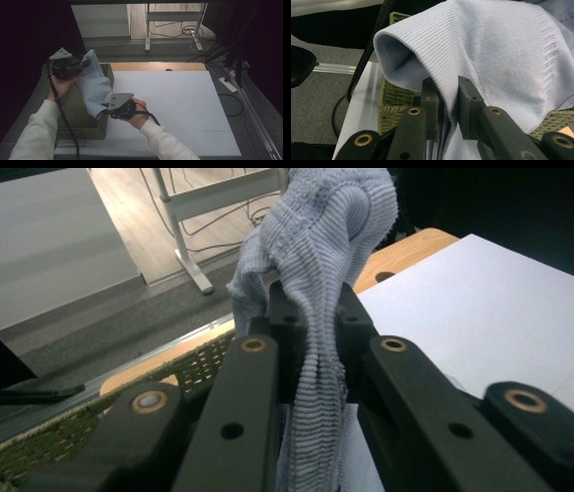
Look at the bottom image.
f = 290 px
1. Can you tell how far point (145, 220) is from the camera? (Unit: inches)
Close to 89.0 inches.
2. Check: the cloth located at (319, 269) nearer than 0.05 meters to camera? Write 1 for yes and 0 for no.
0
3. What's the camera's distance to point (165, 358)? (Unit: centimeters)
It's 47.4 centimeters away.
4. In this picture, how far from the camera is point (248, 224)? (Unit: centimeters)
Somewhere near 215.9 centimeters.
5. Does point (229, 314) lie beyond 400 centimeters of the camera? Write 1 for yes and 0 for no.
0
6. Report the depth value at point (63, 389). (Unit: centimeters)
Estimated at 121.1 centimeters.
